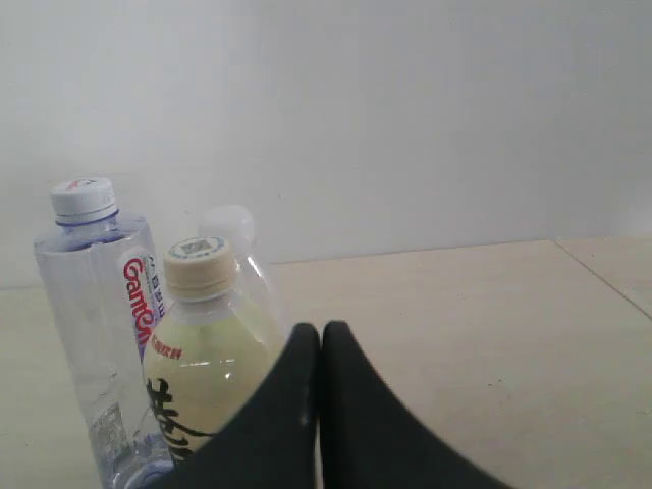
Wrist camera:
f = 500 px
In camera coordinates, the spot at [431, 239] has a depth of 69.9 centimeters.
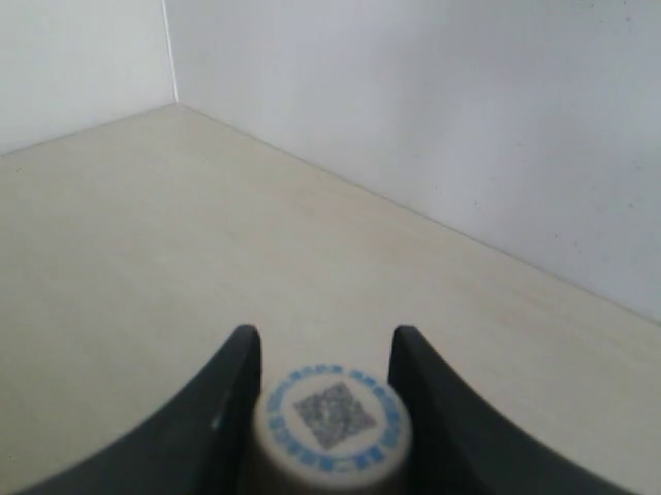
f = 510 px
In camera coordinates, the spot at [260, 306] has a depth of 49.0 centimeters.
